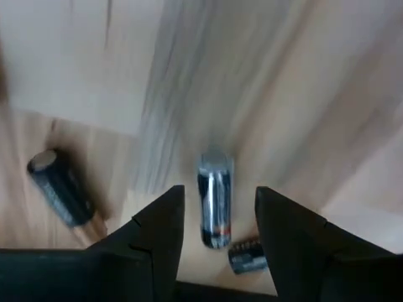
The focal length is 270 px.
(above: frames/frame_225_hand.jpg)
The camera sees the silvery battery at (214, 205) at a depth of 11.0 cm.
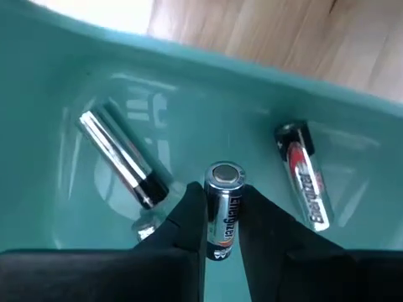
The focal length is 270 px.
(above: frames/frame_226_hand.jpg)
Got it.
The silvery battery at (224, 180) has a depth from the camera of 9.1 cm.
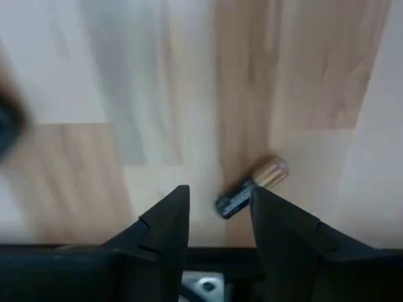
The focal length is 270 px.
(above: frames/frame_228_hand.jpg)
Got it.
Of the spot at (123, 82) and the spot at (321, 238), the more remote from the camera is the spot at (123, 82).
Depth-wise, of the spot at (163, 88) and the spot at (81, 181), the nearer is the spot at (163, 88).
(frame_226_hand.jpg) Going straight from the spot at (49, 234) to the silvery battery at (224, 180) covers 9.6 cm.
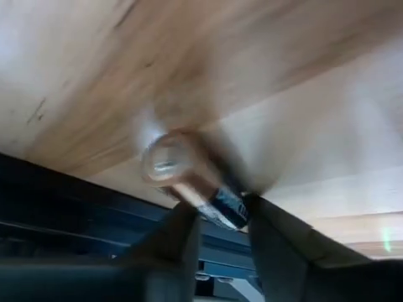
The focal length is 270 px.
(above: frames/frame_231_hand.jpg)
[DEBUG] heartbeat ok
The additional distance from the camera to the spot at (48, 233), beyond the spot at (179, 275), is 3.6 cm.
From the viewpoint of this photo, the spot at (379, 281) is 3.7 cm away.
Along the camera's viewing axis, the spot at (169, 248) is 6.0 cm out.
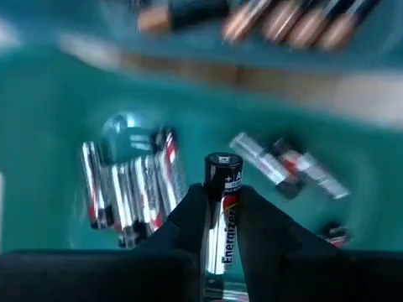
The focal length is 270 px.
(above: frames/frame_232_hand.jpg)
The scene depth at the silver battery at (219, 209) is 9.7 cm.
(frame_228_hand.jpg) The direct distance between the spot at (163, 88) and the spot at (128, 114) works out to 2.5 cm.
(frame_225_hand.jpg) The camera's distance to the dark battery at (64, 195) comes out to 10.6 cm.
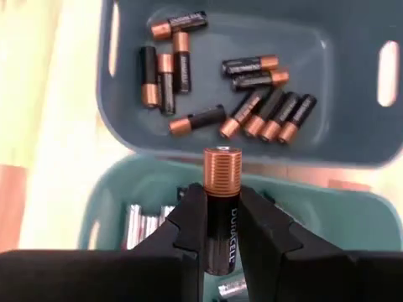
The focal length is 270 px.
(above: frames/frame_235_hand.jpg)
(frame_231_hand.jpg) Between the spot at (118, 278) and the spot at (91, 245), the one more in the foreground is the spot at (118, 278).
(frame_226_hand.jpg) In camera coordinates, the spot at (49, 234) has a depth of 13.0 cm.
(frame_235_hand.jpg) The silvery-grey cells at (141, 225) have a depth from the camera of 22.0 cm.
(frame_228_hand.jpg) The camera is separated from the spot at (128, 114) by 14.7 cm.
